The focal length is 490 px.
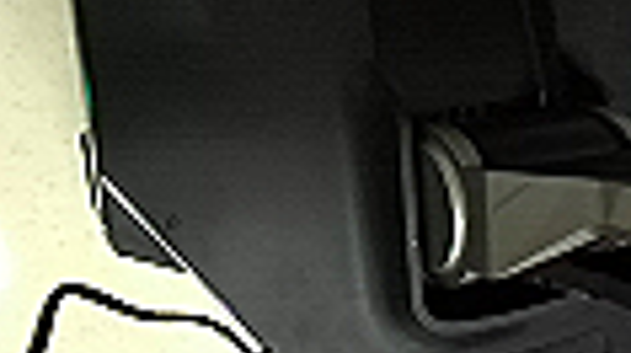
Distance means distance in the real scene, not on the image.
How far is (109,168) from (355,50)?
211 millimetres

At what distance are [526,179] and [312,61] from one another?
0.193m

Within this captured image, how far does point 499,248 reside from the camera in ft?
1.010

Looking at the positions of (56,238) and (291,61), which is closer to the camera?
(291,61)

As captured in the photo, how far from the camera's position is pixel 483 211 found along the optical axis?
31.5 cm

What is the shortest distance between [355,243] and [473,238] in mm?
99

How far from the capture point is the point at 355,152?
0.390 m

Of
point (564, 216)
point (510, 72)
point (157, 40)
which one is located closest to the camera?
point (564, 216)

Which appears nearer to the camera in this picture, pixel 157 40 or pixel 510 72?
pixel 157 40

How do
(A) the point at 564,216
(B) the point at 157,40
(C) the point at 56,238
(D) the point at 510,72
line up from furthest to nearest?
(C) the point at 56,238
(D) the point at 510,72
(B) the point at 157,40
(A) the point at 564,216

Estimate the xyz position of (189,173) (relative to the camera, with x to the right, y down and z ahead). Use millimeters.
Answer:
(-95, -2, 376)

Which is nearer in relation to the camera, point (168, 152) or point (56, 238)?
point (168, 152)

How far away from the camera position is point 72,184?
0.644 meters

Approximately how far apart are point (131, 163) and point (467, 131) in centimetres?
25.2

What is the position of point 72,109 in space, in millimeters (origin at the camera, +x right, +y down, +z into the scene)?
(-306, -85, 633)

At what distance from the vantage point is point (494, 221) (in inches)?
12.13

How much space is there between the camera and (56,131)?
63.3 centimetres

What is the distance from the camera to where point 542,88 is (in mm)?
466

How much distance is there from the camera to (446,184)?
13.26 inches

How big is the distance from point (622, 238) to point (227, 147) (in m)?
0.271

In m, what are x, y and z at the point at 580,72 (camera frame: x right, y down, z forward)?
(0.259, -0.102, 0.457)

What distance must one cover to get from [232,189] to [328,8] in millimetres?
167

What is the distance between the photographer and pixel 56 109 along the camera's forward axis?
24.78 inches
